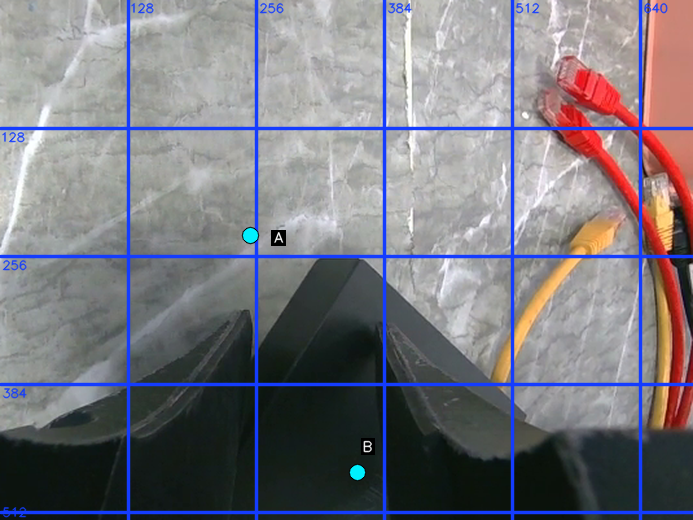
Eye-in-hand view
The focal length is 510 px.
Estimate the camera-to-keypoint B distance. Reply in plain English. The camera is 16.1 cm from keypoint B.
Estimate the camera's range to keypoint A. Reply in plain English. It's 15.7 cm away.
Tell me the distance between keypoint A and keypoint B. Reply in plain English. Somewhere around 8.3 cm.
